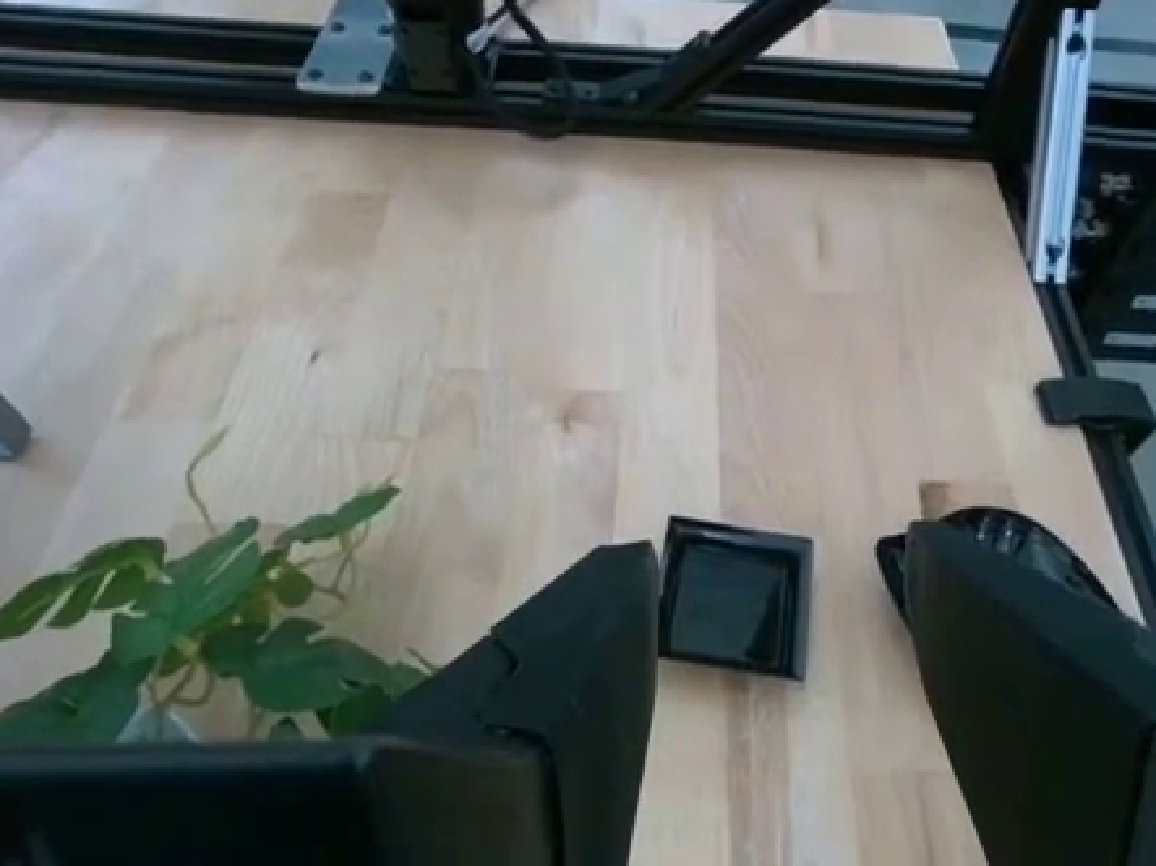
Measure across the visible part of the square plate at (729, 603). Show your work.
Real size ≈ 5.9 cm
Edge pixels: (724, 666), (747, 529)
Apparent size = √((747 - 724)² + (666 - 529)²) = 139 px
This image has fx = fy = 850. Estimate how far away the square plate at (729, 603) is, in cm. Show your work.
Distance from the camera = focal length × real size / apparent size = 850 × 5.9 / 139 = 36.1 cm
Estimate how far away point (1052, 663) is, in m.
0.07
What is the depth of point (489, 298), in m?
0.45
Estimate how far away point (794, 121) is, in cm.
54.3
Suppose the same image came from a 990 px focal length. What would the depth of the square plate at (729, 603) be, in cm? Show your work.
Distance from the camera = focal length × real size / apparent size = 990 × 5.9 / 139 = 42.0 cm
